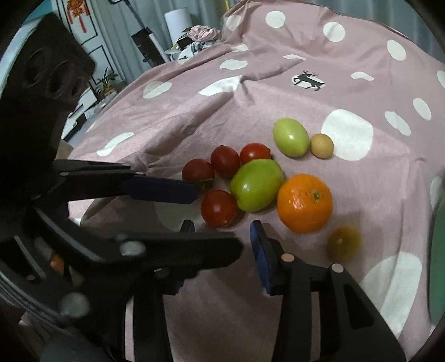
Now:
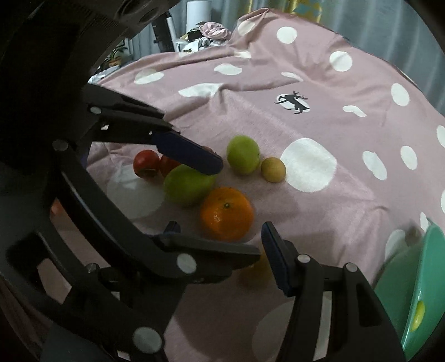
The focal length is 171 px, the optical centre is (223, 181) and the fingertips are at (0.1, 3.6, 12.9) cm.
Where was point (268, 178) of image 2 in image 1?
[319, 155]
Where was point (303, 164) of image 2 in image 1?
[344, 135]
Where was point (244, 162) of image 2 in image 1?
[297, 145]
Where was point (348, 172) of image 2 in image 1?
[384, 132]
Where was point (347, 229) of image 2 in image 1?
[400, 185]
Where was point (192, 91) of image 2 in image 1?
[214, 88]
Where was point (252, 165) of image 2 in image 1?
[304, 146]
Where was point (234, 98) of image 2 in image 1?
[257, 86]
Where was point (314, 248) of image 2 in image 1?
[380, 210]
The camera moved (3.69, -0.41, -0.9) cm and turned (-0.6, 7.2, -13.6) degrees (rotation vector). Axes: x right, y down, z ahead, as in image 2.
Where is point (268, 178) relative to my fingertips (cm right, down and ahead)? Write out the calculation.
Same point in image 1: (319, 155)
Lens distortion: too large to triangulate
Estimated depth ~ 17.4 cm
Right of the camera = (x - centre x) * depth / focal length = (268 - 223) * 17.4 / 171 = 4.6 cm
Down from the camera = (y - centre y) * depth / focal length = (178 - 181) * 17.4 / 171 = -0.3 cm
Offset = (right, down, depth) - fingertips = (4.6, -0.3, 17.4) - (0.1, 3.6, 12.9) = (4.5, -3.9, 4.5) cm
Would the fingertips close on that exact spot? no
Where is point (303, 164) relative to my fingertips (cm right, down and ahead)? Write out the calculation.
Same point in image 1: (344, 135)
Lens distortion: too large to triangulate
Estimated depth ~ 18.7 cm
Right of the camera ~ 9.5 cm
Down from the camera ~ -2.0 cm
Offset = (right, down, depth) - fingertips = (9.5, -2.0, 18.7) - (0.1, 3.6, 12.9) = (9.4, -5.6, 5.8) cm
Would the fingertips close on that exact spot? no
